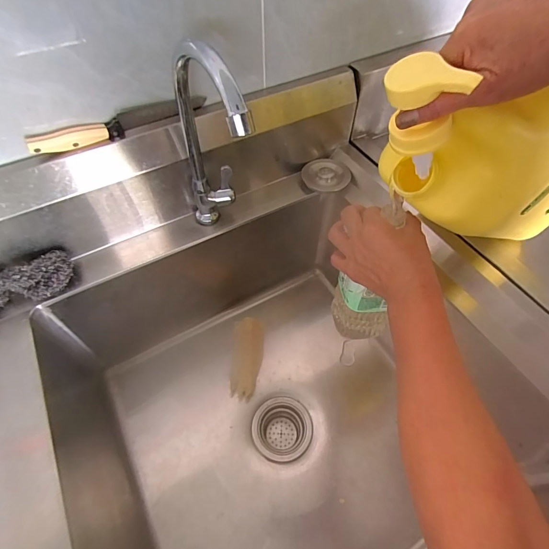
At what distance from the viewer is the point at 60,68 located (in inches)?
15.07

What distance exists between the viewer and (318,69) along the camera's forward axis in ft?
1.816

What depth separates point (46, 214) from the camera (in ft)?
1.469

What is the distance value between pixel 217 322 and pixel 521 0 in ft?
2.070

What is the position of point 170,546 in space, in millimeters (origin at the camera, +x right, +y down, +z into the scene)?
(-157, 411, 518)

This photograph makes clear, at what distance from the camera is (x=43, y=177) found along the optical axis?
0.427 m

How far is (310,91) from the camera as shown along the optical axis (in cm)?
54.3

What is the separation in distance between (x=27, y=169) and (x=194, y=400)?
45.9 centimetres

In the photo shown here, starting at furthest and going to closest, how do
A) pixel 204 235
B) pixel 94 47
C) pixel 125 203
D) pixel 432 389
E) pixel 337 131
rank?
pixel 337 131
pixel 204 235
pixel 125 203
pixel 94 47
pixel 432 389

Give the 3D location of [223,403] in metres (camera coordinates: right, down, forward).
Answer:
(-0.097, 0.243, 0.649)

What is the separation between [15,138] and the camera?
0.412 metres

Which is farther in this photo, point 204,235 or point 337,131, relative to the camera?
point 337,131

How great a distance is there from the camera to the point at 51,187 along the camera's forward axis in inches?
17.09

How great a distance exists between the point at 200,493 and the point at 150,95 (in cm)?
60.6

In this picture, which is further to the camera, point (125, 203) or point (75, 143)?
point (125, 203)

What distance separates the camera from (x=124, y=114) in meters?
0.450

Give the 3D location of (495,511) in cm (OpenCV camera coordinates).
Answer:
(13.2, 14.2, 20.5)

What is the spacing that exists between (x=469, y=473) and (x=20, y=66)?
21.70 inches

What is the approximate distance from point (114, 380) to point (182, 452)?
19.5cm

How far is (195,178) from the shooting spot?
1.628ft

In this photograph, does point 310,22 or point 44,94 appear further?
point 310,22

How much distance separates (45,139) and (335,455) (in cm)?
63.9

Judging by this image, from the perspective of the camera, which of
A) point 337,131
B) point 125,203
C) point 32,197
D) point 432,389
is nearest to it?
point 432,389
